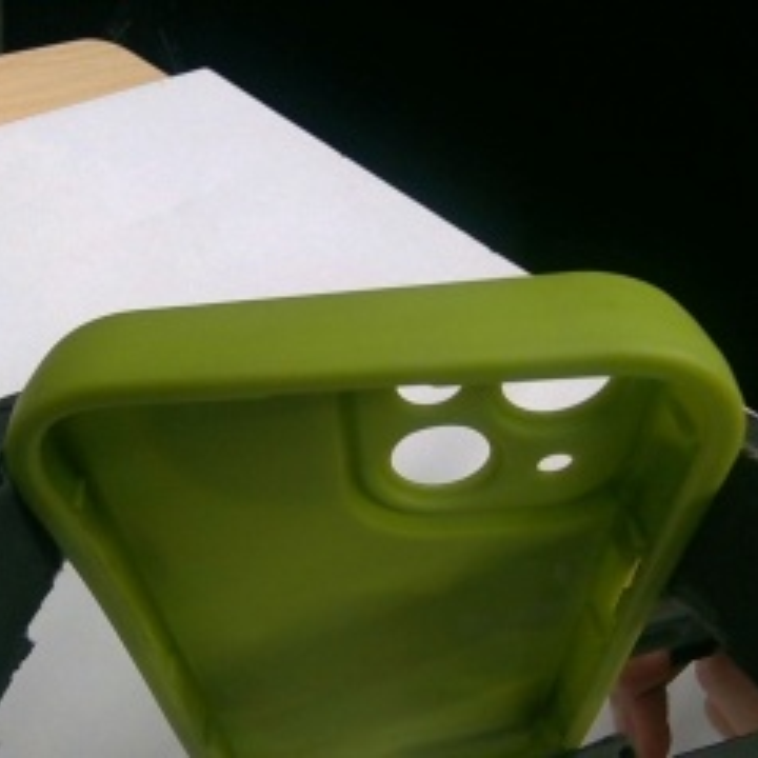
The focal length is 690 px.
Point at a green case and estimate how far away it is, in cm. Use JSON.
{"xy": [364, 607], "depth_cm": 10.1}
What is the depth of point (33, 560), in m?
0.081
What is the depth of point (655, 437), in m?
0.079
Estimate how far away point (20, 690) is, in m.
0.198
